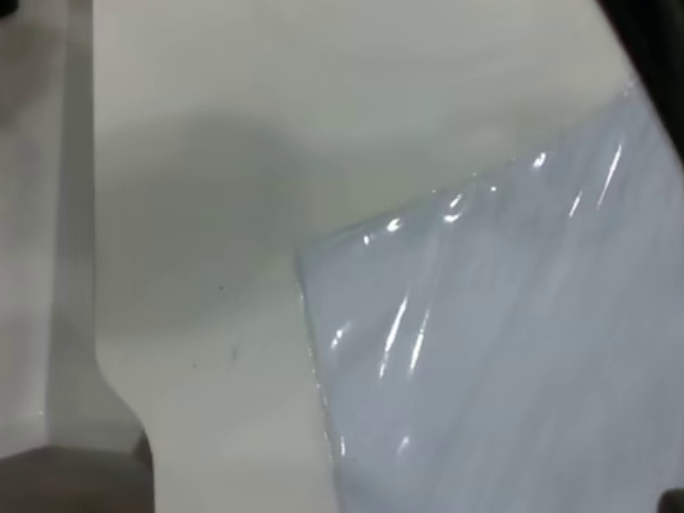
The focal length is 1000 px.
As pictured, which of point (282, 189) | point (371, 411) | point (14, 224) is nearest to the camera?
point (371, 411)

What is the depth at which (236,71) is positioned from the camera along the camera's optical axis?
0.49m

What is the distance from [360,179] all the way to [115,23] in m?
0.20

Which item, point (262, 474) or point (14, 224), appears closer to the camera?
point (262, 474)

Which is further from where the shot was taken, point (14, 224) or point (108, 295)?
point (14, 224)

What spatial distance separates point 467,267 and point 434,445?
0.07 meters

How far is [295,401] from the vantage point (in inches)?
14.54

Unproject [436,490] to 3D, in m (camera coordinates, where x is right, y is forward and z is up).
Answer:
(0.031, 0.330, -0.077)

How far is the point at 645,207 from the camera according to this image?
0.36 metres

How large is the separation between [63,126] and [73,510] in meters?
0.38

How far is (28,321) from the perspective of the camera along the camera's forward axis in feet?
2.95

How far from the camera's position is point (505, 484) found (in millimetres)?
325

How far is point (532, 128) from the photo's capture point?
403 mm

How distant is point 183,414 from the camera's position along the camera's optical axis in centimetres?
38.6

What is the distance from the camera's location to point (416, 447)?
34.0 centimetres

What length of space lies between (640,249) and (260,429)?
0.15 metres

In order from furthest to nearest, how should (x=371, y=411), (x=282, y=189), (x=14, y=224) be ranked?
(x=14, y=224) > (x=282, y=189) > (x=371, y=411)

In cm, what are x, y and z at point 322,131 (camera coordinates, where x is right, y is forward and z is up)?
(-0.9, 44.5, 5.5)

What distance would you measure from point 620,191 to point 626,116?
0.04m

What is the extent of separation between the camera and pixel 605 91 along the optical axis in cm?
40.1

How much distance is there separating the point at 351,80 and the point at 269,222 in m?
0.08

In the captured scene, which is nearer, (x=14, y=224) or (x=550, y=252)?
(x=550, y=252)

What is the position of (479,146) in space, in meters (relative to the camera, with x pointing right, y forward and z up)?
(0.055, 0.406, 0.044)
